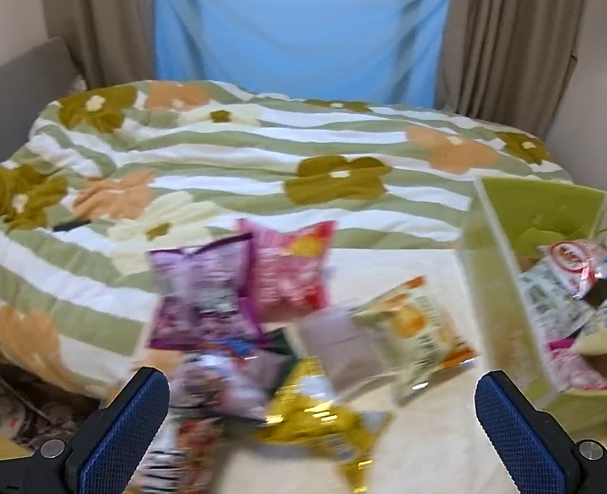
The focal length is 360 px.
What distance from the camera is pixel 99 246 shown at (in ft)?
2.736

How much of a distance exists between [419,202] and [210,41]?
1.097 metres

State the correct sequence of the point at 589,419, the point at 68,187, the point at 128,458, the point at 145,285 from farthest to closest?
the point at 68,187 → the point at 145,285 → the point at 589,419 → the point at 128,458

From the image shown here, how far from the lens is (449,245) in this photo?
82.7cm

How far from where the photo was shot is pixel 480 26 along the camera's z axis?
42.60 inches

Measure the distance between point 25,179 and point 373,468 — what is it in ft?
3.859

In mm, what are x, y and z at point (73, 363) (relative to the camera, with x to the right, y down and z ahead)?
(-516, 247, 663)

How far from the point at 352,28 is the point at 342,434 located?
1.456 m

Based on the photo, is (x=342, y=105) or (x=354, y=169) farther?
(x=342, y=105)

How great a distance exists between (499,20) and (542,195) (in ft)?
3.413

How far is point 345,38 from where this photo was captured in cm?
131.3

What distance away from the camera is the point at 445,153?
1093 mm

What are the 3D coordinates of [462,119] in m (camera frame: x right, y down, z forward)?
(0.660, -0.543, 1.366)

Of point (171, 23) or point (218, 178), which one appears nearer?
point (218, 178)

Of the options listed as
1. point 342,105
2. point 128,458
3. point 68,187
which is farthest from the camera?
point 342,105

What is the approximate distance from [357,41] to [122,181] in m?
1.046

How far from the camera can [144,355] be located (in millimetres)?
402

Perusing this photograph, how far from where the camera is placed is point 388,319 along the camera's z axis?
38.4cm

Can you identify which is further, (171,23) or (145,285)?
(171,23)

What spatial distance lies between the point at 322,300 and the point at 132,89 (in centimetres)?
125.6

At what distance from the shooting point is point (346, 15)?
4.094ft

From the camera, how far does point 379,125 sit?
1197 mm

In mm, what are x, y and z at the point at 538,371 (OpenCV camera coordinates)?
(209, 109, 264)
